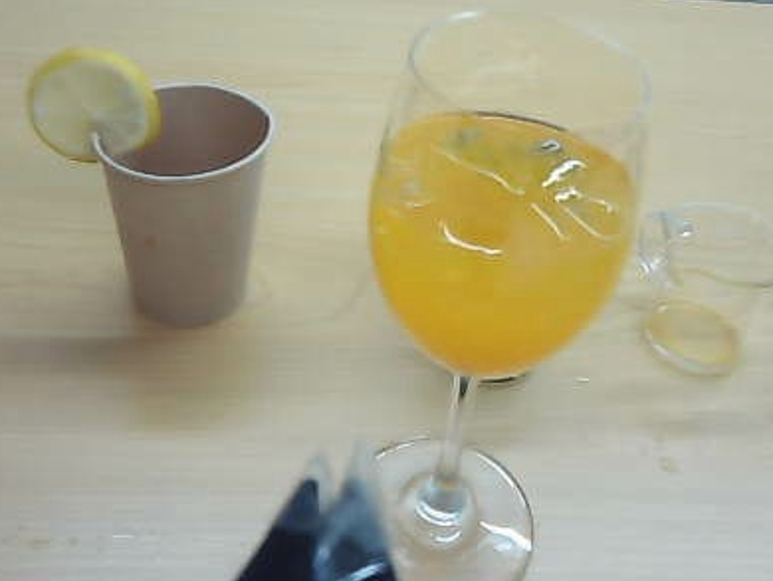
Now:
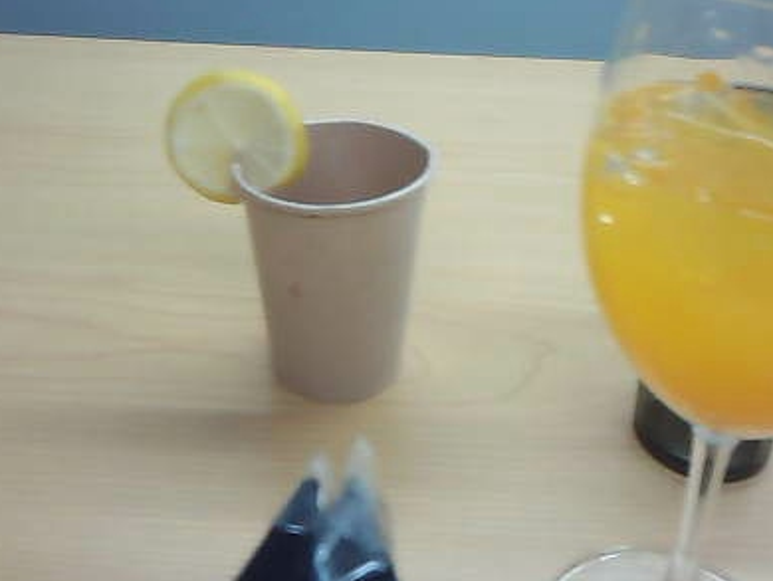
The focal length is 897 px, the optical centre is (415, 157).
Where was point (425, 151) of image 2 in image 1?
[266, 118]
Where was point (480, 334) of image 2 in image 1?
[316, 261]
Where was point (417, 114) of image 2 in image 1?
[267, 42]
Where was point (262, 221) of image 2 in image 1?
[120, 185]
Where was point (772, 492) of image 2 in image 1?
[535, 388]
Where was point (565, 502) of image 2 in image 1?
[376, 403]
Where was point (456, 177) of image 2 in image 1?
[302, 109]
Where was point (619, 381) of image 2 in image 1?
hidden
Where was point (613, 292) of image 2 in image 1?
[390, 282]
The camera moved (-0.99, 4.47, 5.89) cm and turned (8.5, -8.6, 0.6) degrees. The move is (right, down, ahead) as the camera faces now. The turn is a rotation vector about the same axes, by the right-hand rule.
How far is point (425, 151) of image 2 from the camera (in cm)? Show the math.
Same point in image 1: (266, 118)
Lens distortion: small
Without the rotation = (266, 118) rotated by (-8.5, 8.6, -0.6) degrees = (402, 252)
Disparity in y = 252 - 151 = 101 px
Pixels from centre = 252 - 157 = 95 px
Depth = (focal length · move down - pixels from centre · move ahead) / disparity = (897 · 4.47 - 95 · 5.89) / 101 = (4009.59 - 559.55) / 101 = 3450.04 / 101 = 34.2 cm
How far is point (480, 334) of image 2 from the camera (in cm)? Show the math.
Same point in image 1: (316, 261)
Lens distortion: small
Without the rotation = (316, 261) rotated by (-8.5, 8.6, -0.6) degrees = (452, 399)
Disparity in y = 399 - 334 = 65 px
Pixels from centre = 399 - 157 = 242 px
Depth = (focal length · move down - pixels from centre · move ahead) / disparity = (897 · 4.47 - 242 · 5.89) / 65 = (4009.59 - 1425.38) / 65 = 2584.21 / 65 = 39.8 cm
